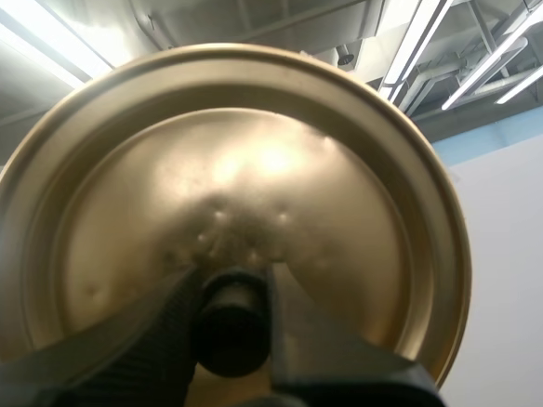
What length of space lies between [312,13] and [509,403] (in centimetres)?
210.4

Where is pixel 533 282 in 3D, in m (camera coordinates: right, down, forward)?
(0.315, 0.096, 0.426)

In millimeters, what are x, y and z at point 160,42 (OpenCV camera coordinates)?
(-625, -909, 2022)

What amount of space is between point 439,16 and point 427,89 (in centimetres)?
174.7

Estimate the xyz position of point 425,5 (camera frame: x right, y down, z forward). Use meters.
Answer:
(0.832, -1.074, 1.906)

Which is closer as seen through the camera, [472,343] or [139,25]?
[472,343]

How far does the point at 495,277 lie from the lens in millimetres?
432

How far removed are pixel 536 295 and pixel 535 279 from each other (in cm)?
2.0

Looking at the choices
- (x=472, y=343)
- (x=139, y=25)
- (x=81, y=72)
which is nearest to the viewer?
(x=472, y=343)

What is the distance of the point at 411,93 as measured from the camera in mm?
3609

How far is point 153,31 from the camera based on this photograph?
1930 millimetres

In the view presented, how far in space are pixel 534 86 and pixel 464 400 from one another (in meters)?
4.616

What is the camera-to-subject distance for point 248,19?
6.541 feet

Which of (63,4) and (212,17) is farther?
(212,17)

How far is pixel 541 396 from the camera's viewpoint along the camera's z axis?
41.8 centimetres

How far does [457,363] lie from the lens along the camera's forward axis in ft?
1.407

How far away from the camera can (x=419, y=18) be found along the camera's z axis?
6.621 feet

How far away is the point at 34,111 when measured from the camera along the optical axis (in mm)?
2360

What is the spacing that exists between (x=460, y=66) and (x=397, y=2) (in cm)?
160.0

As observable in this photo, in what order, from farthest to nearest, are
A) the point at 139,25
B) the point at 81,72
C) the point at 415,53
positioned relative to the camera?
the point at 415,53 > the point at 139,25 > the point at 81,72

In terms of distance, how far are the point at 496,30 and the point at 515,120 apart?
4.762 ft

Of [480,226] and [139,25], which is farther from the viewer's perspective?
[139,25]

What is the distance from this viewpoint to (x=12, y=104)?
7.327 ft
